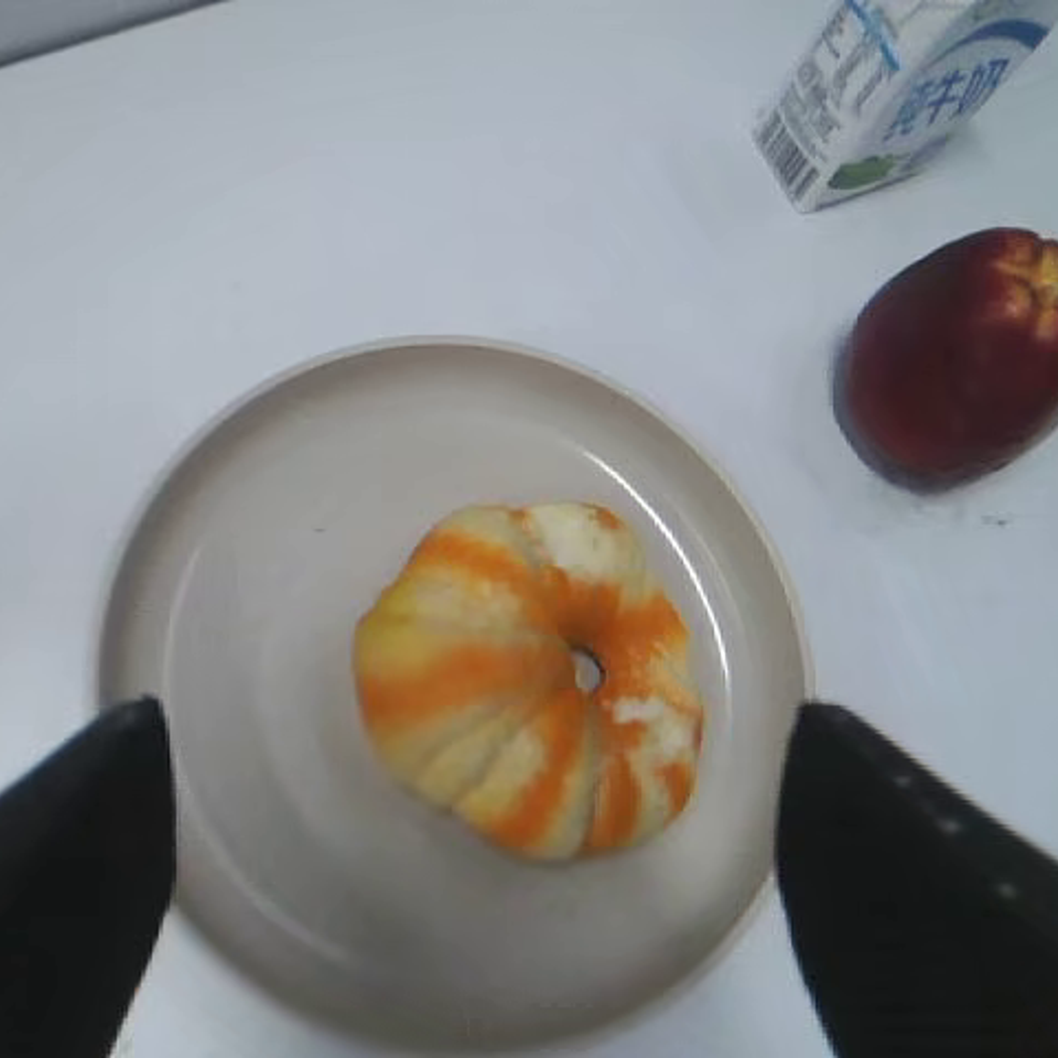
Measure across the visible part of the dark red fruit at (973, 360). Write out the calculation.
Physical span ≈ 7.2 cm
Endpoints: (905, 269), (1034, 442)
Span in pixels = √((1034 - 905)² + (442 - 269)²) = 216 px
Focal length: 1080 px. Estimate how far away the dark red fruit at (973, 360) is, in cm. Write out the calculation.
Distance = focal length × physical span / span in pixels = 1080 × 7.2 / 216 = 36.0 cm
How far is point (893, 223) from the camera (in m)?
0.455
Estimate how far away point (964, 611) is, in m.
0.403
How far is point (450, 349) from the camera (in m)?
0.381
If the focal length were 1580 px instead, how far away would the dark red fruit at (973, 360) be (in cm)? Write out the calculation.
Distance = focal length × physical span / span in pixels = 1580 × 7.2 / 216 = 52.7 cm
